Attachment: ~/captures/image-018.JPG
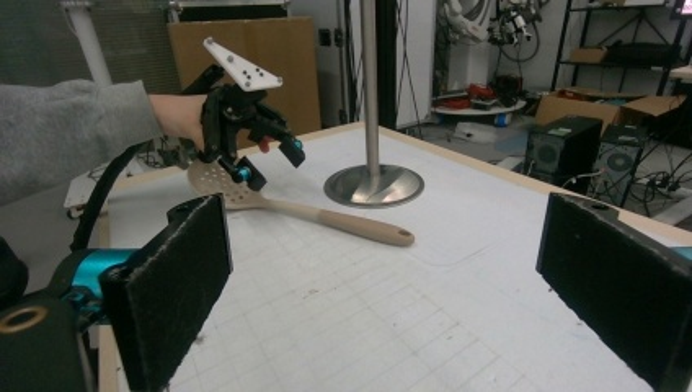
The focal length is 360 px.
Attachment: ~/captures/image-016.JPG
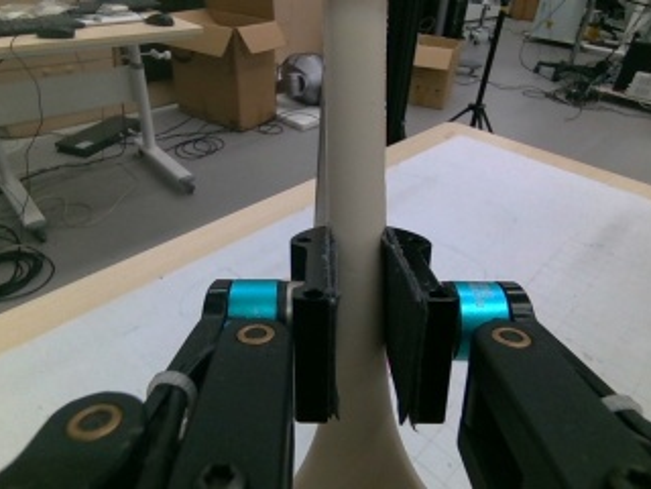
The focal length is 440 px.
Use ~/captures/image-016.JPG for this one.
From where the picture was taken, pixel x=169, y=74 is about 2.58 m away.
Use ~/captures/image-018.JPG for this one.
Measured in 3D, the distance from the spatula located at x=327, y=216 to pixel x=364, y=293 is 0.13 m.
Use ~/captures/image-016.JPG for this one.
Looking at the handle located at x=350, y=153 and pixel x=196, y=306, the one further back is pixel x=196, y=306.
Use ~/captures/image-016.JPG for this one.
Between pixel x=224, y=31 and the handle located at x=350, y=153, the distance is 2.28 m.
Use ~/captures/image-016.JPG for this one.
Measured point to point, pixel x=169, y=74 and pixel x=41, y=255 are 1.54 m apart.
